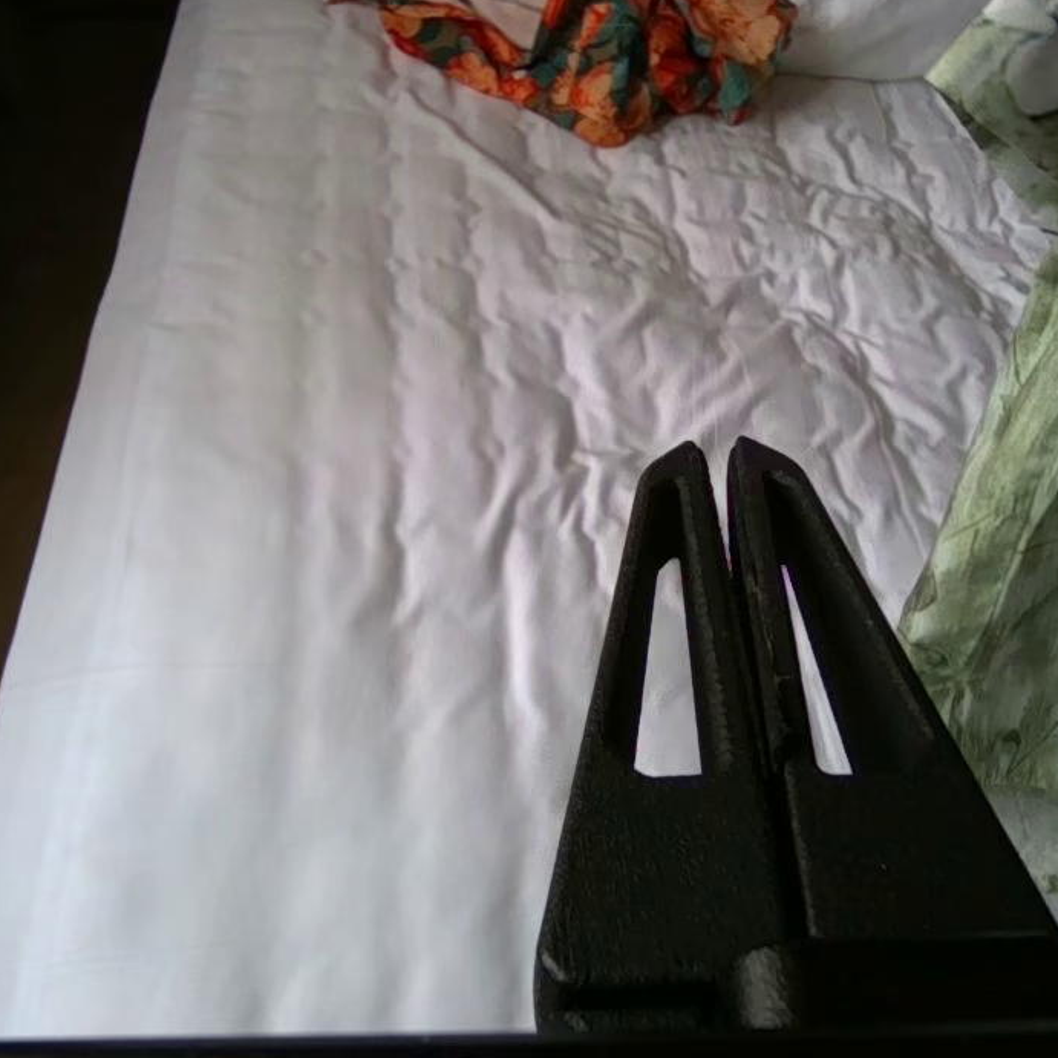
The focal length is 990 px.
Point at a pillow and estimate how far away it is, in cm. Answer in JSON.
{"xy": [891, 6], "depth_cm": 96.7}
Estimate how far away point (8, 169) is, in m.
1.634
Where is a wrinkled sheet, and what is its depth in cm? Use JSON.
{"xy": [441, 305], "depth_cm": 77.4}
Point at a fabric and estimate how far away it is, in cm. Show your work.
Pixel: (660, 37)
Edge pixels: (404, 51), (778, 51)
Size in pixels = 778 - 404 = 374 px
True size ≈ 35.6 cm
Depth = focal length * true size / size in pixels = 990 * 35.6 / 374 = 94.2 cm
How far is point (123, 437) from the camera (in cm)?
66.8
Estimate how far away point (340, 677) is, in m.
0.581
